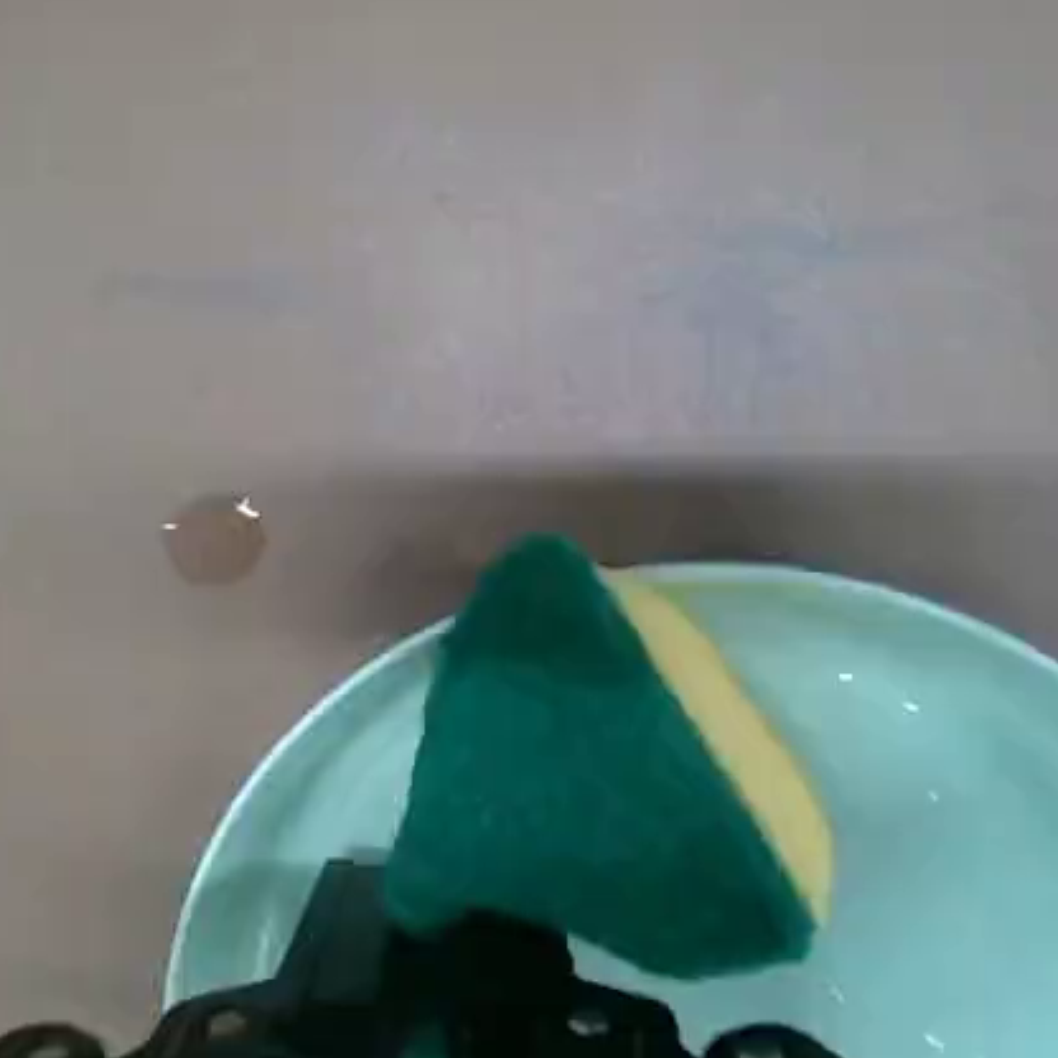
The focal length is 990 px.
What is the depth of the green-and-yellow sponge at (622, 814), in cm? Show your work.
Real size ≈ 5.1 cm
Endpoints: (598, 948), (662, 593)
Apparent size = √((662 − 598)² + (948 − 593)²) = 361 px
Distance from the camera = focal length × real size / apparent size = 990 × 5.1 / 361 = 14.0 cm
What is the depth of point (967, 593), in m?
0.156
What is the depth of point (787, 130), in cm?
15.0
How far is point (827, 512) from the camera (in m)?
0.158
